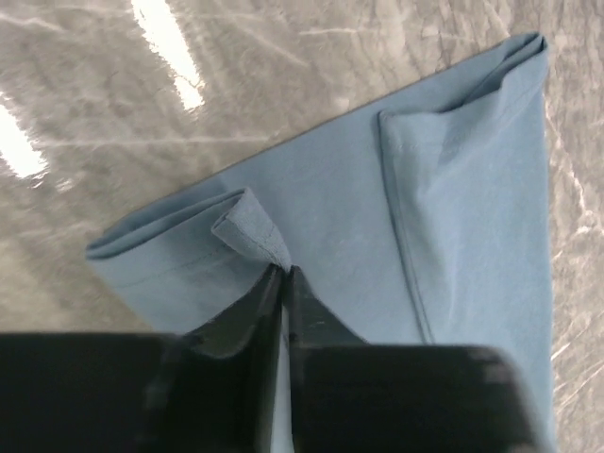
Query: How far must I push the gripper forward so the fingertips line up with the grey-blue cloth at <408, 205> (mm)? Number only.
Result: 77
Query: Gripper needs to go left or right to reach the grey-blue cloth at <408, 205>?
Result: right
